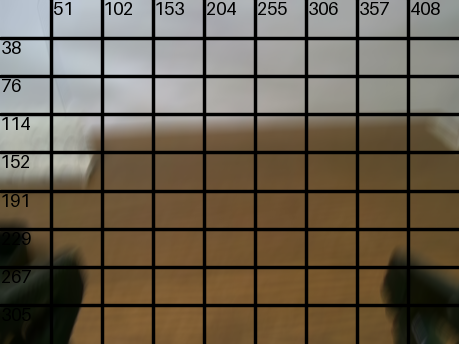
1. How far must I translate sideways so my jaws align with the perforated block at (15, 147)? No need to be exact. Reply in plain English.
I need to move sideways to line up with the perforated block at (15, 147), and the move is 30 centimetres left.
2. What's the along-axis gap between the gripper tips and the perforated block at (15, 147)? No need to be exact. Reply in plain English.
The perforated block at (15, 147) lies ahead of the gripper tips, along the gripper axis, by 30 centimetres.
